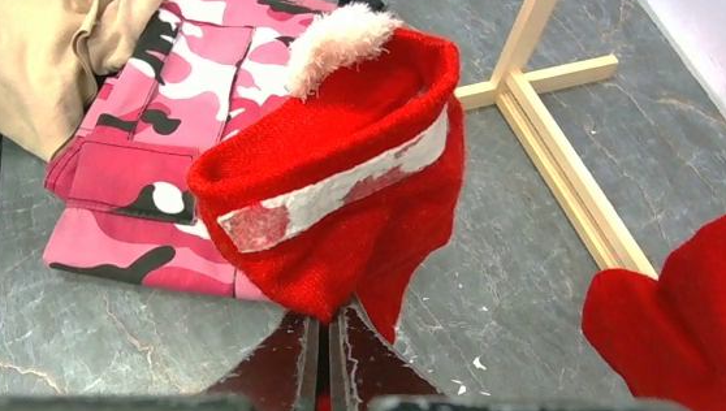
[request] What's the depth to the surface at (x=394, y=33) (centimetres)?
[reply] 12.1 cm.
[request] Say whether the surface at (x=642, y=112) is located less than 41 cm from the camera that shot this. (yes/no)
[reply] No.
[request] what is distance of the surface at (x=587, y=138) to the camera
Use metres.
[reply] 0.565 m.
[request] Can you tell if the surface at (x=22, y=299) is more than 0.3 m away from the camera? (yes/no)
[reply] Yes.
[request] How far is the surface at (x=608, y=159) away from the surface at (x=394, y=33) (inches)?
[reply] 19.3 in.
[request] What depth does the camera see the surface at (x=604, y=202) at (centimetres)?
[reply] 46.9 cm.
